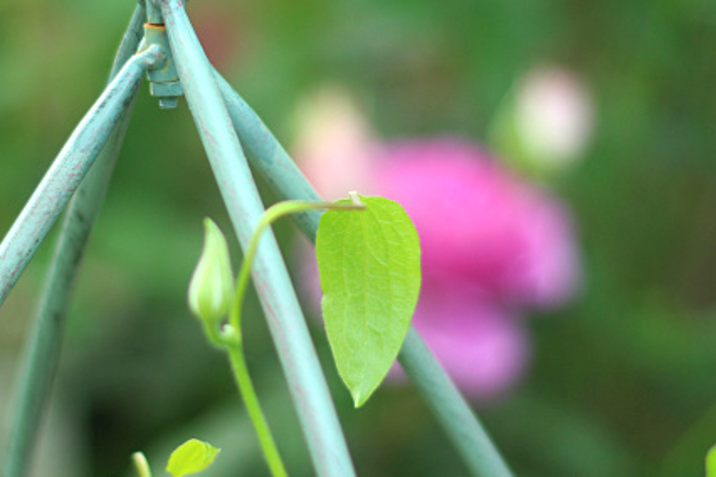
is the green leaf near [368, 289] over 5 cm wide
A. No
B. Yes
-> A. No
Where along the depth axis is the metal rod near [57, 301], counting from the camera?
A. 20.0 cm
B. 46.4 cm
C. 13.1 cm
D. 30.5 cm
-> B. 46.4 cm
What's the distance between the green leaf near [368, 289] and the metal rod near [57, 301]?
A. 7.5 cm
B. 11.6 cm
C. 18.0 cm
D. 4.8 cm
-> B. 11.6 cm
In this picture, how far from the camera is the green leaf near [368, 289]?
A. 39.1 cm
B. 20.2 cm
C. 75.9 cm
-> A. 39.1 cm
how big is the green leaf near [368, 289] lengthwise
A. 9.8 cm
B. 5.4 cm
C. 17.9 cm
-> B. 5.4 cm
